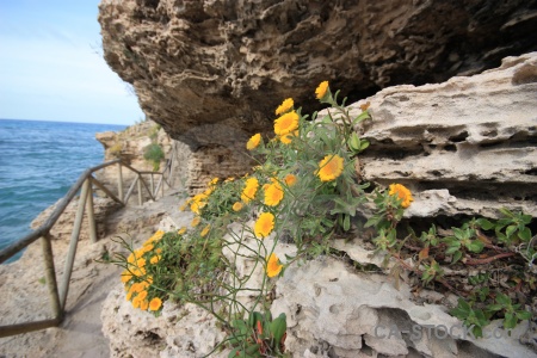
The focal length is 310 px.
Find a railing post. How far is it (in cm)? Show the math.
Position in the image: (73, 245)
Opposite edges: (62, 308), (86, 180)
Span in the image = sqrt((86 - 62)**2 + (308 - 180)**2) = 130 px
Actual span ~ 110.0 cm
Depth = focal length * actual span / span in the image = 310 * 110.0 / 130 = 262.3 cm
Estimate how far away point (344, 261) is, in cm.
113.0
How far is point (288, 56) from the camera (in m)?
2.136
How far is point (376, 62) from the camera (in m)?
2.044
